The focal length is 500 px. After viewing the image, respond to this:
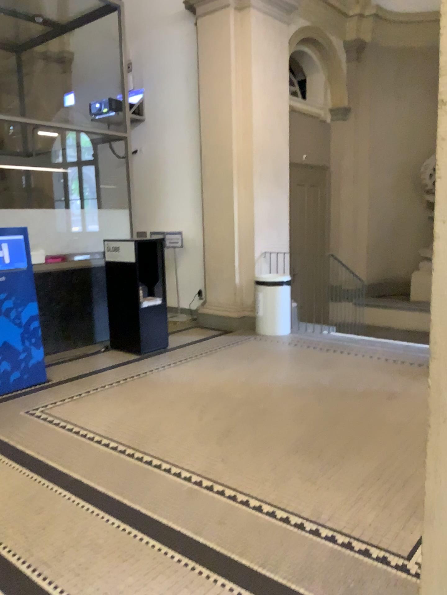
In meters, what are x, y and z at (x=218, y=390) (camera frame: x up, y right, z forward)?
(-0.80, -0.05, 4.19)

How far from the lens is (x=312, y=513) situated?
2.42 m

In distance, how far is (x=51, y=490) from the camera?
2699mm

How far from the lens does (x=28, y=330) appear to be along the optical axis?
173 inches

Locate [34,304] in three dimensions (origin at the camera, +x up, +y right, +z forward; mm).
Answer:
(-84, -1812, 4770)

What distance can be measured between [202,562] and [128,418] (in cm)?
169

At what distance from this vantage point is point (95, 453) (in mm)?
3119

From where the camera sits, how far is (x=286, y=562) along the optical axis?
208 cm

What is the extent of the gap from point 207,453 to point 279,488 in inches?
23.2

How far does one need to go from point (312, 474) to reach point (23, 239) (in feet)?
10.5

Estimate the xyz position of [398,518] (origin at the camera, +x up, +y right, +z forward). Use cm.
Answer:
(-105, 82, 236)

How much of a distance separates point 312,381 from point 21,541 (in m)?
2.73

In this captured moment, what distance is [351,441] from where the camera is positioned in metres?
3.18

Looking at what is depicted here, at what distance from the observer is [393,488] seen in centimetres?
262

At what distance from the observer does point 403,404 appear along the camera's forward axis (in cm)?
380

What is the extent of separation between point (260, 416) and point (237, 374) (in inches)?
38.6

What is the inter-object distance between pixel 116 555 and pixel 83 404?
1.91 metres

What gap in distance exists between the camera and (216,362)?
4.97 m
